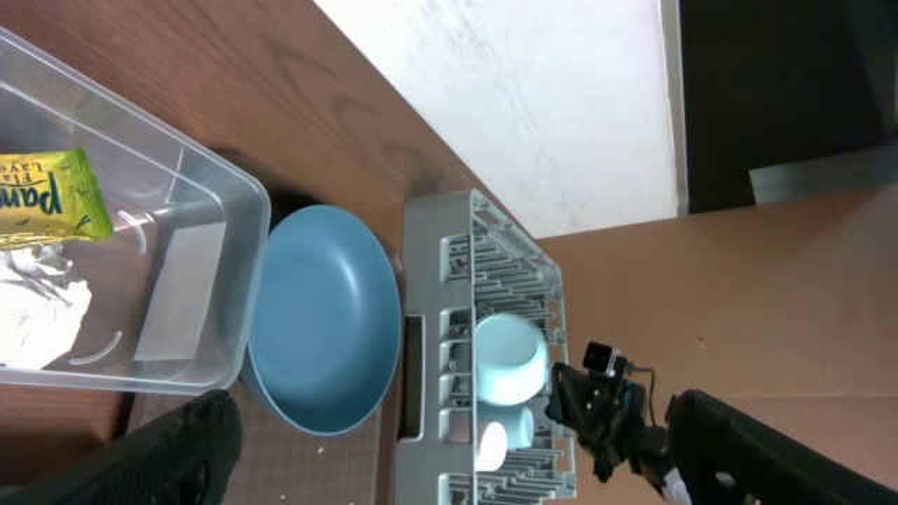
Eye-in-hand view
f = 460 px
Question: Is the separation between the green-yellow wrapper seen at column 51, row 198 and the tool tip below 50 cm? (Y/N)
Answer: Y

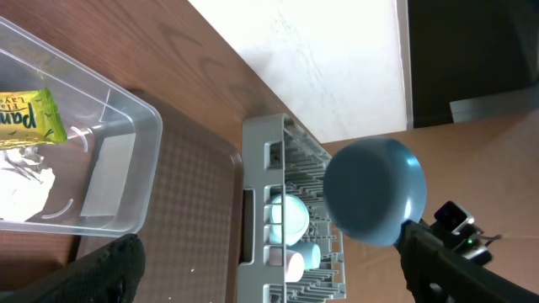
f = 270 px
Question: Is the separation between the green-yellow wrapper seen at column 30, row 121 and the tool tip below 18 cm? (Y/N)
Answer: N

